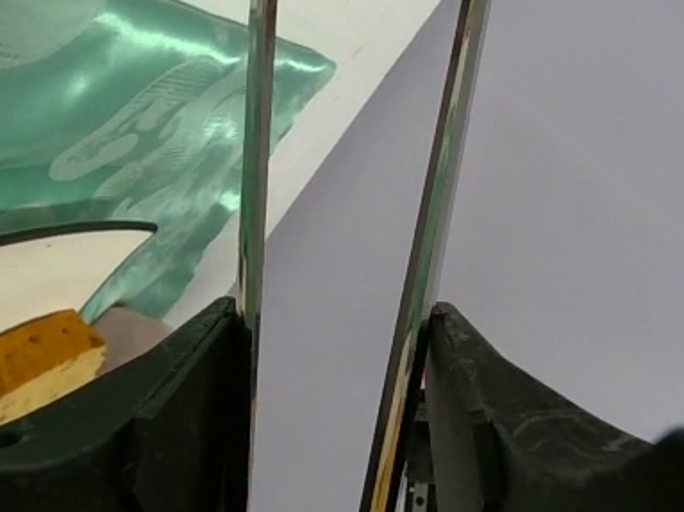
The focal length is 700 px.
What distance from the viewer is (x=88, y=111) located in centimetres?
23.5

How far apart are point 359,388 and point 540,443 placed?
78.5cm

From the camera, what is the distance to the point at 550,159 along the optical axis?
747mm

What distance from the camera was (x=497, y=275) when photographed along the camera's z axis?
788 mm

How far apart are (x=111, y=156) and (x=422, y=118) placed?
0.516 metres

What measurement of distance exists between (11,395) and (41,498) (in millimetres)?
257

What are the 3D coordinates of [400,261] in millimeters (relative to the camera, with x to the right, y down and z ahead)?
(68, 6, 802)

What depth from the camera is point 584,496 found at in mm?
45

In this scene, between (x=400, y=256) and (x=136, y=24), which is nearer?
(x=136, y=24)

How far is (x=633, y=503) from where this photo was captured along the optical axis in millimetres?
43

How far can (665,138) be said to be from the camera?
2.348 ft

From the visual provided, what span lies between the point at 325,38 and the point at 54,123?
0.810ft

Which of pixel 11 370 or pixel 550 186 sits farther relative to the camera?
pixel 550 186

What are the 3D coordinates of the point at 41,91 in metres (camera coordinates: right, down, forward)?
(-0.087, -0.048, 0.204)

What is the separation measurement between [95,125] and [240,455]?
0.516 ft

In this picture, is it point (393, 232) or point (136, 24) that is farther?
point (393, 232)

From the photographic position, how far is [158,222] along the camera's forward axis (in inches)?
15.54

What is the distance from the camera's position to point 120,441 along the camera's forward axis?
0.080 meters

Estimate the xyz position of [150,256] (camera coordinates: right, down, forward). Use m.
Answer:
(-0.117, 0.000, 0.434)

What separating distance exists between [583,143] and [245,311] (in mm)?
676

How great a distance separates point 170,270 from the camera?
1.596 feet

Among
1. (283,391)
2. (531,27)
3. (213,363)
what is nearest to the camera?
(213,363)

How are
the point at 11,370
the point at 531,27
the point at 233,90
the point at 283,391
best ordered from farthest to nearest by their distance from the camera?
the point at 283,391
the point at 531,27
the point at 233,90
the point at 11,370
